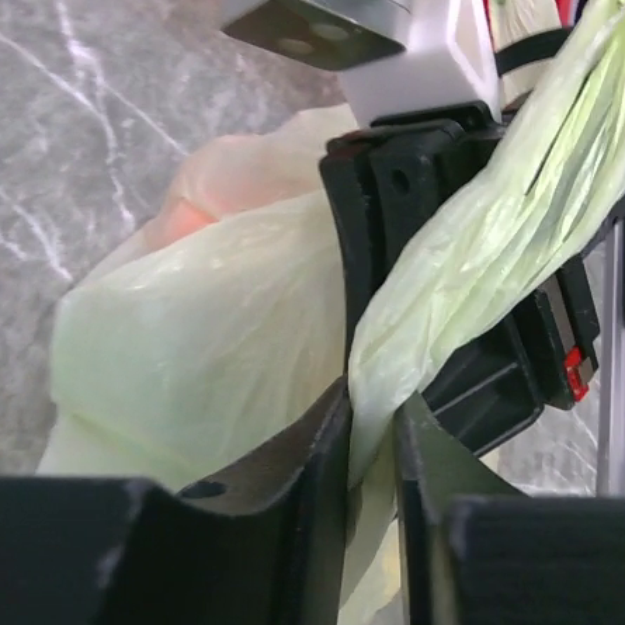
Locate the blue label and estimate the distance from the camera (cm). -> This image doesn't seem to have a blue label in it.
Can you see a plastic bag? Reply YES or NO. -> YES
